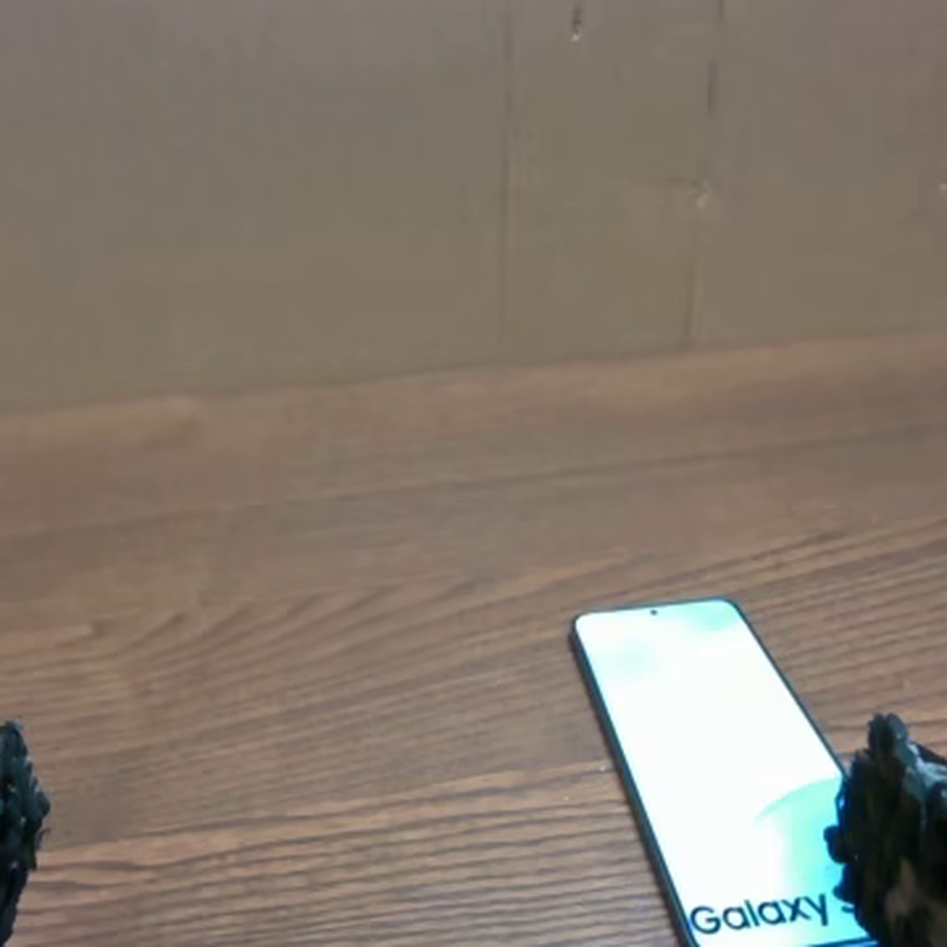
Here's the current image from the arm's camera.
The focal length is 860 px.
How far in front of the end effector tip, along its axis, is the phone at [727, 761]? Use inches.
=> About 6.2 inches.
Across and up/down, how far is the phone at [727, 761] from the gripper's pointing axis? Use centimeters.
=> Right by 9.6 centimeters, down by 15.2 centimeters.
